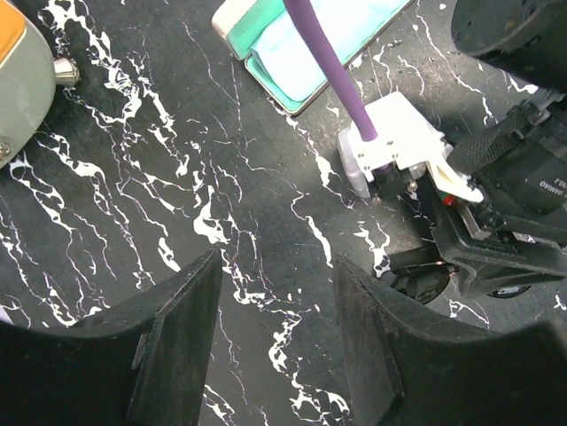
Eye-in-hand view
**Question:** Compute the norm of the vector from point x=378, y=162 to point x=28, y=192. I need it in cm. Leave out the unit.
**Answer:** 36.5

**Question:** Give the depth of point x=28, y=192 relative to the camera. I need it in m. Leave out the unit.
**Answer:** 0.365

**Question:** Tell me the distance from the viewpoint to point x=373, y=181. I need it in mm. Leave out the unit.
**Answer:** 198

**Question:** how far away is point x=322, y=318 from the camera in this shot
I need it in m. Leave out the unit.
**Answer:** 0.342

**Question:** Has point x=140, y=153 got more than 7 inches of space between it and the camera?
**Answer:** Yes.

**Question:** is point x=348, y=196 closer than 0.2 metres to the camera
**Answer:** No.

